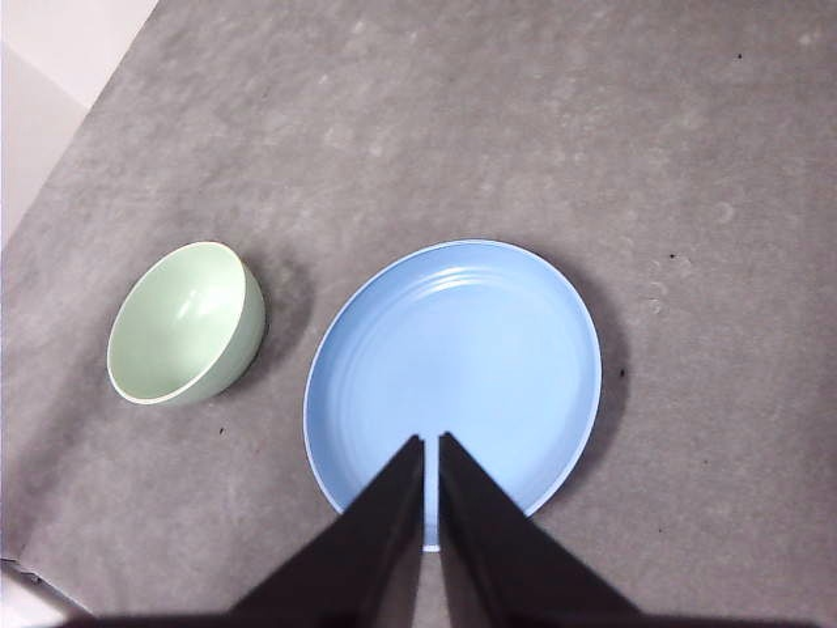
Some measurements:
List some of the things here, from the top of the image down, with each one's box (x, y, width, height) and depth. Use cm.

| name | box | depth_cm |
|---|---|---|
| light blue plate | [305, 241, 297, 309] | 38.9 |
| light green bowl | [107, 242, 158, 162] | 52.1 |

